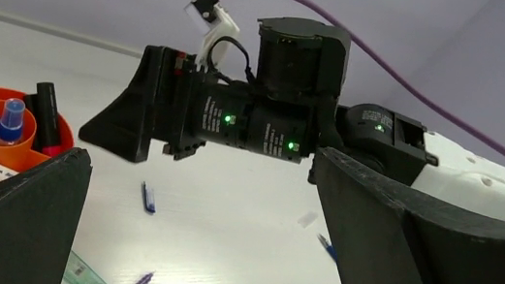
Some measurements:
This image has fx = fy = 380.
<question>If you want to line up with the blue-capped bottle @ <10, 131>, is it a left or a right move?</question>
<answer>Left</answer>
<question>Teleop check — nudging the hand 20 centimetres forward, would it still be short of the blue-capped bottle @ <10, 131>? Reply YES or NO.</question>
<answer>NO</answer>
